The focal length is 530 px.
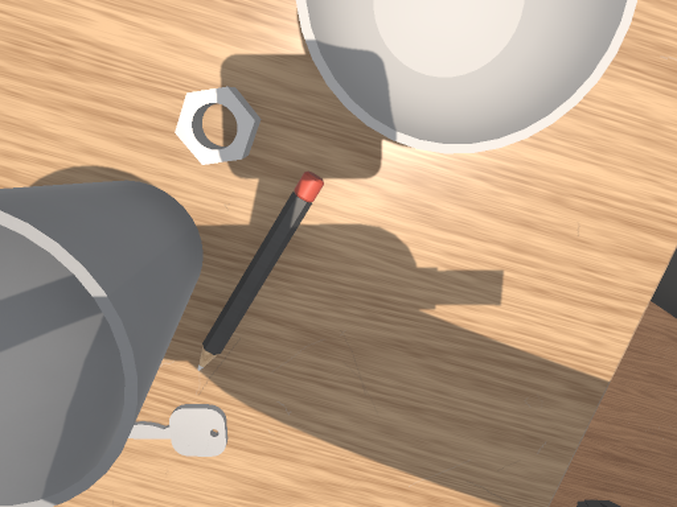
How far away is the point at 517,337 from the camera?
0.226 meters

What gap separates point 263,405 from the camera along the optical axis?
23.8 centimetres

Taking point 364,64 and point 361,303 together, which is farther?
point 361,303

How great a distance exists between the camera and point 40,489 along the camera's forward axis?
137mm

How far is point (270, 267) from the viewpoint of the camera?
213 millimetres

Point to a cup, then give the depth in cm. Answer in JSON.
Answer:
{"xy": [72, 336], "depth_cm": 19.9}

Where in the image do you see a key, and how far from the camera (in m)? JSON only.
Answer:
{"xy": [189, 431], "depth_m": 0.239}

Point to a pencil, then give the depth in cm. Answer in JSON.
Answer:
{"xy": [261, 266], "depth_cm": 21.1}

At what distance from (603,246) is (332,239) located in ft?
0.358

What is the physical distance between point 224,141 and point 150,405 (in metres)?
0.124

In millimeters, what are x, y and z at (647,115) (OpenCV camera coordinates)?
(116, -52, 199)

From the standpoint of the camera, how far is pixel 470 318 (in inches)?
8.81

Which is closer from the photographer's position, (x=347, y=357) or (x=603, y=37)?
(x=603, y=37)

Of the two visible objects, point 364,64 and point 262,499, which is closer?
point 364,64

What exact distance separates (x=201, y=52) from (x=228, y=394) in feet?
0.471

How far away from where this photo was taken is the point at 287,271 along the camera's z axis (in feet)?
0.722

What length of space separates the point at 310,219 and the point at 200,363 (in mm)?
78

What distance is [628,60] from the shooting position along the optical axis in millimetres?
193

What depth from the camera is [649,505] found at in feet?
4.236

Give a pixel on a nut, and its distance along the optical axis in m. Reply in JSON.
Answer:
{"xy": [196, 131], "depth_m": 0.196}

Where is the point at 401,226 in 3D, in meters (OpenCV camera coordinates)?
(0.025, -0.011, 0.213)
